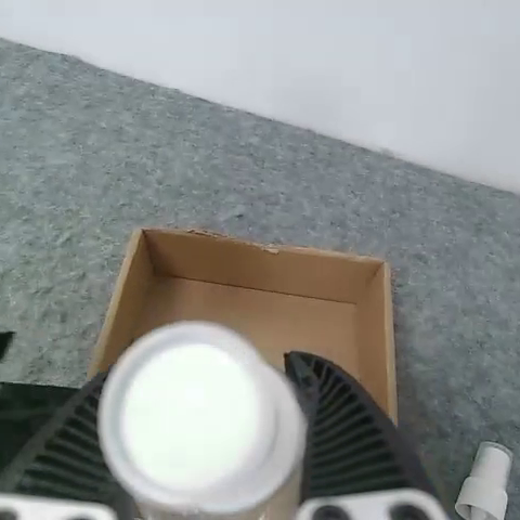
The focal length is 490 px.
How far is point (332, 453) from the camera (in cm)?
8.9
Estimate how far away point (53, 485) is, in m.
0.08
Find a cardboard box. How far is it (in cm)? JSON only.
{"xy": [293, 298], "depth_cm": 42.0}
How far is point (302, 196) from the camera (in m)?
0.50
